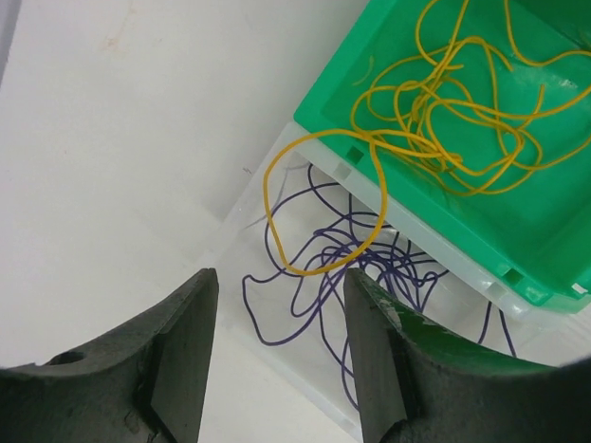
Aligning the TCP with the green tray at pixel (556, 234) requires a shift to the right.
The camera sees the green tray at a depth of 9.3 inches.
